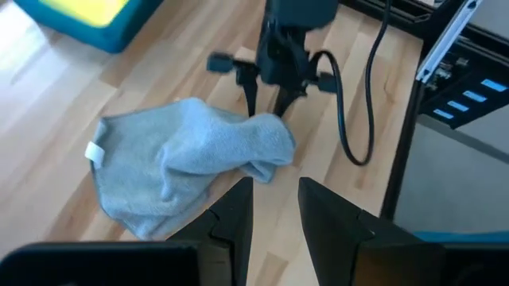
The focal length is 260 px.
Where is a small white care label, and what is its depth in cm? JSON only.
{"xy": [94, 153], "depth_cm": 34.9}
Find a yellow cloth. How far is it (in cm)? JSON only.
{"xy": [96, 12], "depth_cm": 39.4}
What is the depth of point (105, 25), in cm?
36.8
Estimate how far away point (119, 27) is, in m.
0.389
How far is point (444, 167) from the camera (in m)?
1.336
